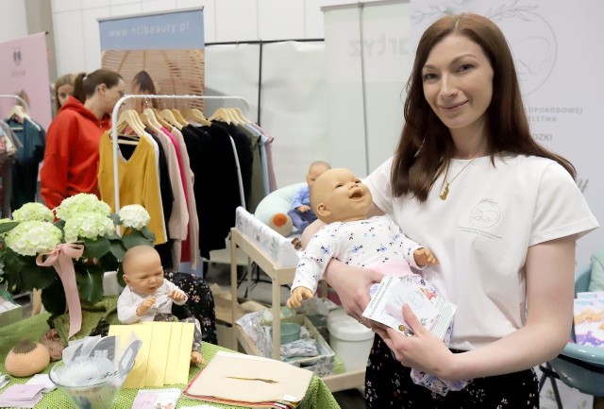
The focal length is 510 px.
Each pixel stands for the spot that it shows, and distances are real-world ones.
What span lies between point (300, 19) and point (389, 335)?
11.9 ft

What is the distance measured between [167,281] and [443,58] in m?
1.04

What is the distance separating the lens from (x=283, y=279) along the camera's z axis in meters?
2.15

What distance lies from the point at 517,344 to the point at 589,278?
53.2 inches

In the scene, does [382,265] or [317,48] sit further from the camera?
[317,48]

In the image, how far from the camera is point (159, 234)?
2785mm

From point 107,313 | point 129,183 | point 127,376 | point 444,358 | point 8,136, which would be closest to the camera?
point 444,358

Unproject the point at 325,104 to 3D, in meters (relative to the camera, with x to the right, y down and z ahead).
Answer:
(0.18, -0.78, 3.98)

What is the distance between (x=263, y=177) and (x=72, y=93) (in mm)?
1530

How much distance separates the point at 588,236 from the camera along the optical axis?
7.30 feet

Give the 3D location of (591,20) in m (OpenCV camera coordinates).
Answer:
(1.18, -0.75, 2.09)

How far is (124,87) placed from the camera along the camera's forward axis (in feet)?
10.6

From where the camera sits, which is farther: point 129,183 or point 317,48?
point 317,48

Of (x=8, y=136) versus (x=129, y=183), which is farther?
(x=8, y=136)

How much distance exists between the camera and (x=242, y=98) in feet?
12.7

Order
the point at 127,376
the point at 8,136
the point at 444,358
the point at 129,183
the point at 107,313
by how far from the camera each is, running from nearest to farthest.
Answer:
the point at 444,358
the point at 127,376
the point at 107,313
the point at 129,183
the point at 8,136

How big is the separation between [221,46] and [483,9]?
2558mm

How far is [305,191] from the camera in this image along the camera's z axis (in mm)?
3010

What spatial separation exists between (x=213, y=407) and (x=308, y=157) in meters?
3.06

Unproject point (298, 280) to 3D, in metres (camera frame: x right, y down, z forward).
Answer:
(-0.01, 0.20, 1.35)

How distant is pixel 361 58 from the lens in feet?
10.3

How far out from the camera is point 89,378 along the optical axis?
1168 millimetres

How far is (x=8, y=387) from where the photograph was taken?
49.9 inches
